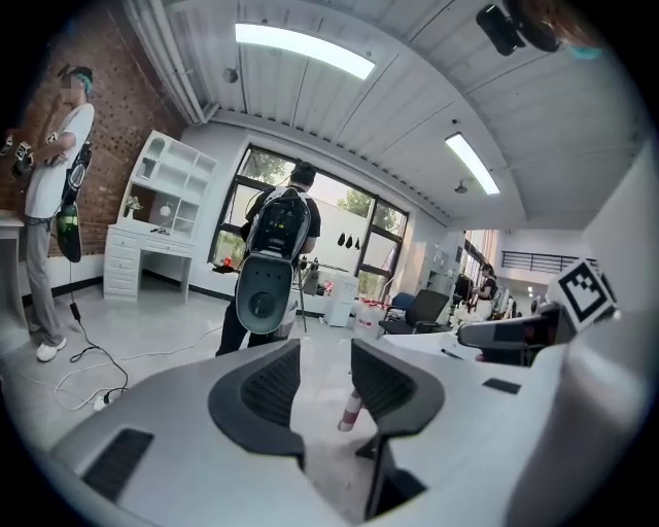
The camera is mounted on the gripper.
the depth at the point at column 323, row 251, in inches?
Close to 115.2 in.
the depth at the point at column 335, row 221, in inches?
Close to 116.0 in.
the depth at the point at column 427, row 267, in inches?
Close to 110.4 in.
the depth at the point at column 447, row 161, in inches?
Close to 70.0 in.
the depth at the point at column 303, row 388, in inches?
Close to 40.1 in.
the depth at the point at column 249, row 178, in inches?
Close to 91.1 in.
